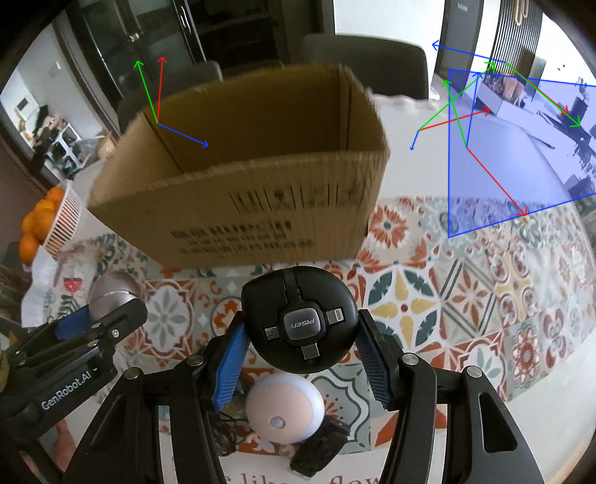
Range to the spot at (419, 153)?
about 30.6cm

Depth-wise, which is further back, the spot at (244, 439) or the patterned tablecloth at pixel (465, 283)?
the patterned tablecloth at pixel (465, 283)

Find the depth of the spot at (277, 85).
about 18.3cm

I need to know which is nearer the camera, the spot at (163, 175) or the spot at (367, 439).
the spot at (367, 439)

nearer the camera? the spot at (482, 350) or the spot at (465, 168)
the spot at (482, 350)

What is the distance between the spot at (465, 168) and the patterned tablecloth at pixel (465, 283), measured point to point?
about 20.6cm

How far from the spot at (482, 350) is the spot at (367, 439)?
about 15.9cm

